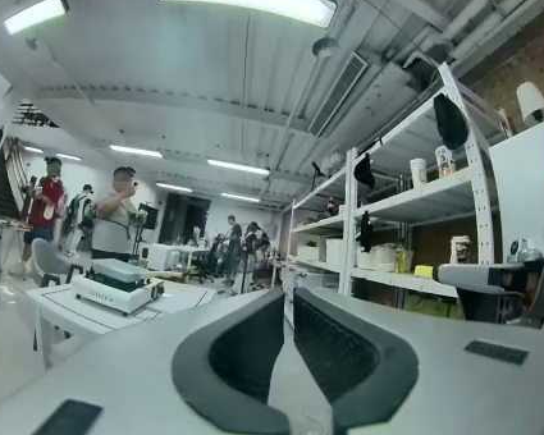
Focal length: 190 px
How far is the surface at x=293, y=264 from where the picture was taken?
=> I'd estimate 3.03 m.
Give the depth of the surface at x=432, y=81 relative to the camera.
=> Roughly 1.11 m from the viewpoint.
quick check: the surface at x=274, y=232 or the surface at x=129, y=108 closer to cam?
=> The surface at x=129, y=108, by the look of it.
